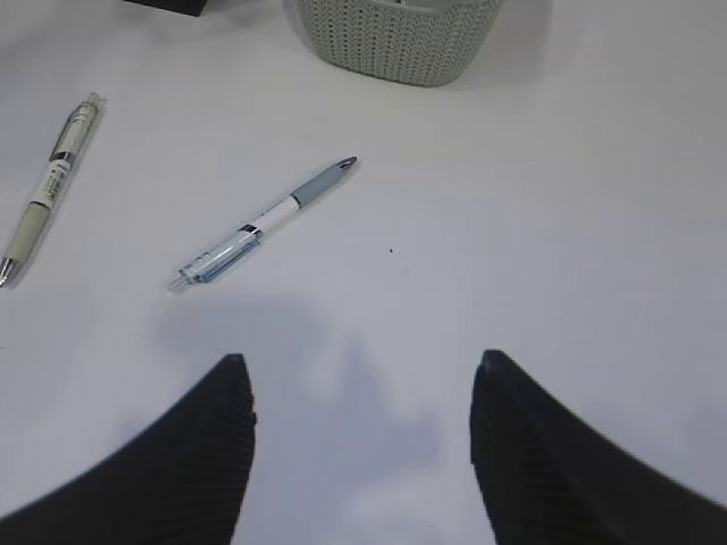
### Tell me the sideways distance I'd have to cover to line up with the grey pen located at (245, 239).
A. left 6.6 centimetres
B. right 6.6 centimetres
A. left 6.6 centimetres

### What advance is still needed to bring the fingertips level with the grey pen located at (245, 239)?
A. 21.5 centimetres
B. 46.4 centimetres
A. 21.5 centimetres

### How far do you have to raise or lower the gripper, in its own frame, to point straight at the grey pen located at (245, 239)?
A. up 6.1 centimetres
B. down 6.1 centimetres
B. down 6.1 centimetres

